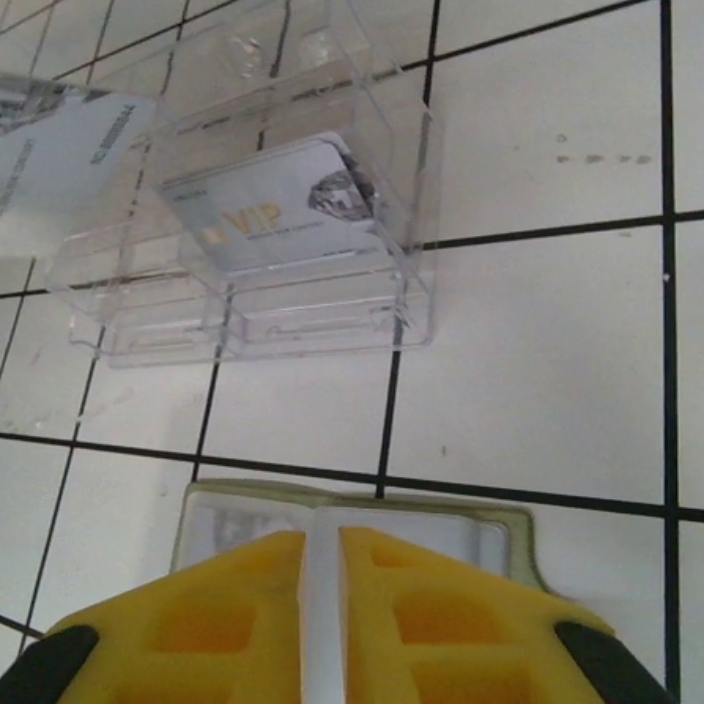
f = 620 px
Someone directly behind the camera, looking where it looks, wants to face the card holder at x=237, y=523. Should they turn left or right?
Left

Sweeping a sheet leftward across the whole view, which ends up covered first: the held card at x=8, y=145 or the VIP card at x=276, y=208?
The VIP card

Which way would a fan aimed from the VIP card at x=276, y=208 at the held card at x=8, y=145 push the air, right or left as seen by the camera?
Left

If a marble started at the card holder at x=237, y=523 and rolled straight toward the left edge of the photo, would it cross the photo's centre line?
No

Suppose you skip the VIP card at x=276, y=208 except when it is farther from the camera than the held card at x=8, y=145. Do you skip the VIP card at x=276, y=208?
No

